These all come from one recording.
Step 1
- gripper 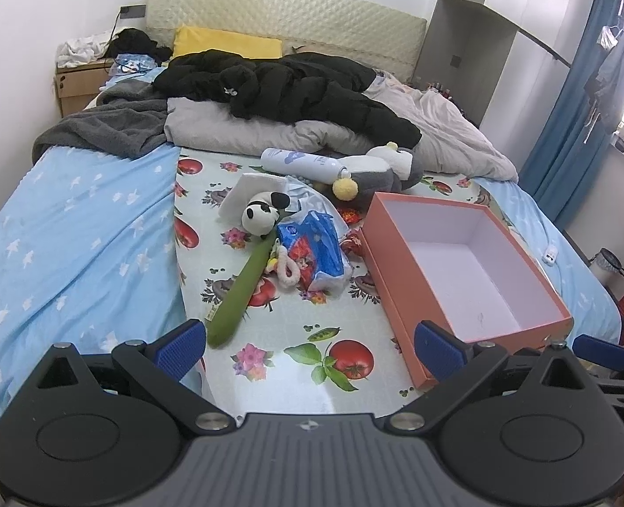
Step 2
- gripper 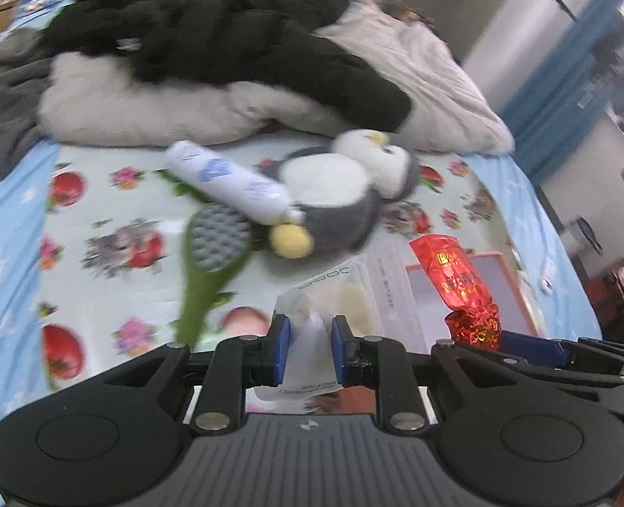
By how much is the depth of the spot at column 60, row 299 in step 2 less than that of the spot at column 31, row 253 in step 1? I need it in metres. 0.123 m
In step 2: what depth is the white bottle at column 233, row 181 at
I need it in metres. About 0.441 m
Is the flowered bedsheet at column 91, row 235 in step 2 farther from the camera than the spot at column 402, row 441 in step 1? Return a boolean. True
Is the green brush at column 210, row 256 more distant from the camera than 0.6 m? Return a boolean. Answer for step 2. False
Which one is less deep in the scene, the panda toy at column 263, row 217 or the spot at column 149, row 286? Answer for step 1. The spot at column 149, row 286
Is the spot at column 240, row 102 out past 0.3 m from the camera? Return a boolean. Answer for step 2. True
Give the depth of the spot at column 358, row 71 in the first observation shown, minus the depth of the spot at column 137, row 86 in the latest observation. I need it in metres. 0.616 m
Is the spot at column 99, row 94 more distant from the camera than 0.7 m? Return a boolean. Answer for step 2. False
